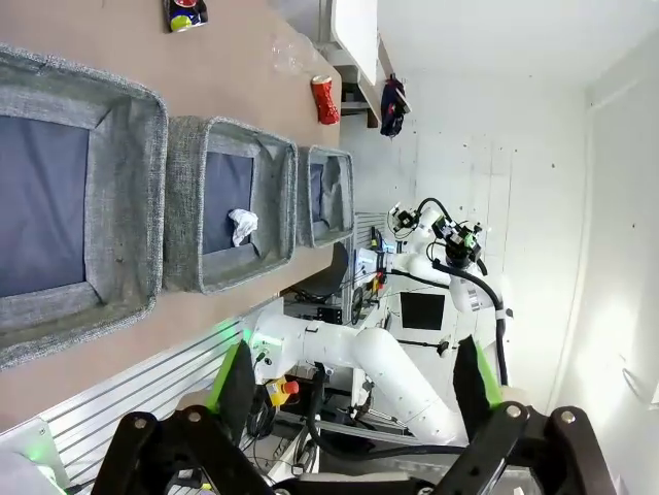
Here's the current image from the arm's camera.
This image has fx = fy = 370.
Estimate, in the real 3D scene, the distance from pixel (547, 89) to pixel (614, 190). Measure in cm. 126.3 cm
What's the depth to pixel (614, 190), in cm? 245.6 cm
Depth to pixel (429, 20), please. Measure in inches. 92.0 in
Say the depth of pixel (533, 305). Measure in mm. 3382 mm
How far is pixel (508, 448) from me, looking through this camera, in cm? 7.9 cm
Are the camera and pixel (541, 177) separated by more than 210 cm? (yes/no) Yes
